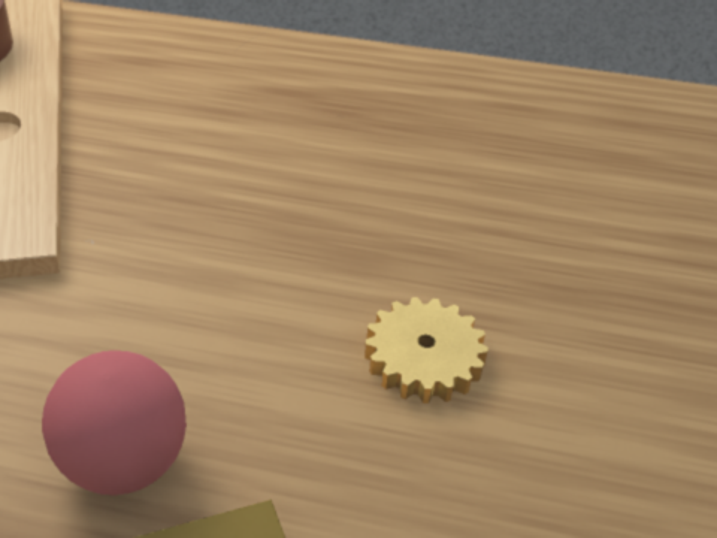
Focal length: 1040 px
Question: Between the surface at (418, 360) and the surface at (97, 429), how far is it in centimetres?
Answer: 11

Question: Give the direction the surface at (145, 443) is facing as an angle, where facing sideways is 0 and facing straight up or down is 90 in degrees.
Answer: 28

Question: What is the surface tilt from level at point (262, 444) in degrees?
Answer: 0

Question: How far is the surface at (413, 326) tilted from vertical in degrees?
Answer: 90

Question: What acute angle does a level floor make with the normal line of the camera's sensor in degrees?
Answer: 45

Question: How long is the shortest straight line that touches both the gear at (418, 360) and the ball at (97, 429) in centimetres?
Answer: 7

